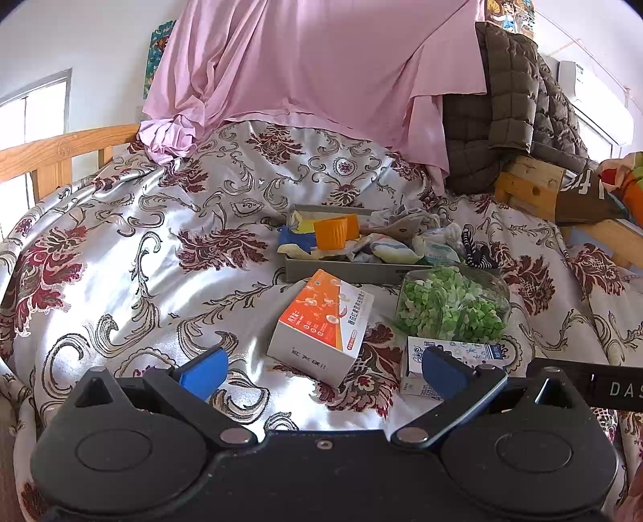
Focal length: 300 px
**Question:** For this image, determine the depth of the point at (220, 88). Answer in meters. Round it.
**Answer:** about 0.89 meters

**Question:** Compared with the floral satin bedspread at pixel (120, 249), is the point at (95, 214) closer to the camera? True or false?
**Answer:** false

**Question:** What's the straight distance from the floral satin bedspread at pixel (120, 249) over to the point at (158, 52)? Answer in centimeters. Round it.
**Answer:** about 118 centimeters

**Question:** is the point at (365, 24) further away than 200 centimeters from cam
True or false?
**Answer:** false

